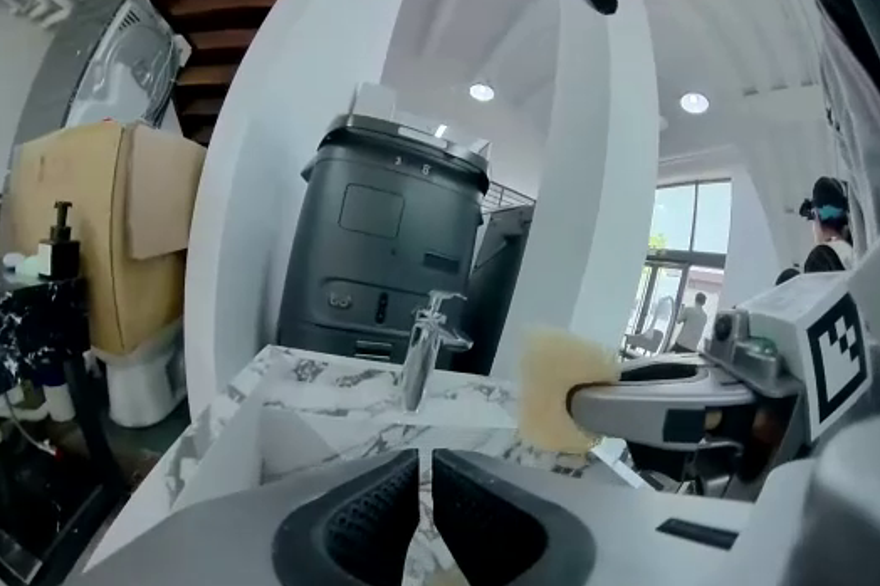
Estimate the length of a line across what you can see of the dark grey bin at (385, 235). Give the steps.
Actual size: about 52.6 cm
Edge pixels: (297, 225), (470, 259)
Size in the image = sqrt((470 - 297)^2 + (259 - 225)^2) = 176 px
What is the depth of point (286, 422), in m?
0.290
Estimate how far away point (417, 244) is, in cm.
69.9
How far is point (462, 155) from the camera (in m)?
0.620
